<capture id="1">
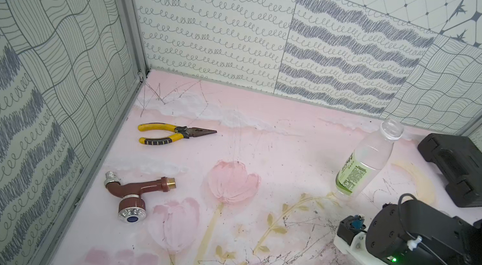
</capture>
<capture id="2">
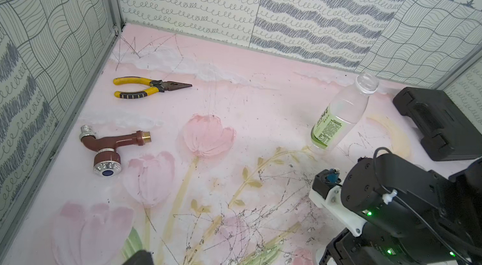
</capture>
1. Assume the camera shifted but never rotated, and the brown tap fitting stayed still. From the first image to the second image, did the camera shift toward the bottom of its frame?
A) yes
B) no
A
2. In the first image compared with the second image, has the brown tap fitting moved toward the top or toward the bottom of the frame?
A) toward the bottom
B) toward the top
A
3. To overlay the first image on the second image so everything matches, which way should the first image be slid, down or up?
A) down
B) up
B
